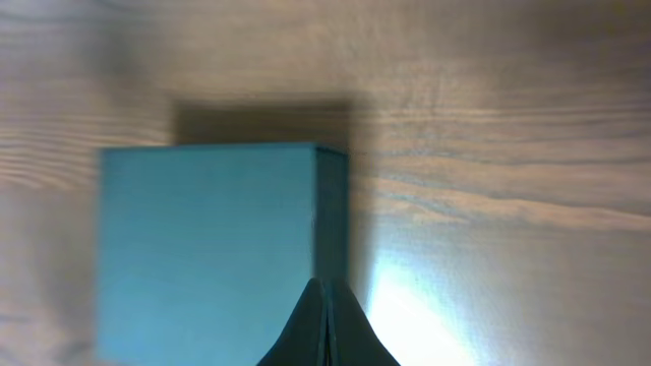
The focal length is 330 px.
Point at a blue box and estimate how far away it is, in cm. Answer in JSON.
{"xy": [225, 214], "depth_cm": 23.5}
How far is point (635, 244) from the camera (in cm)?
21.9
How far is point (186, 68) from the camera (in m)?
0.35
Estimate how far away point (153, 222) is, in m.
0.26
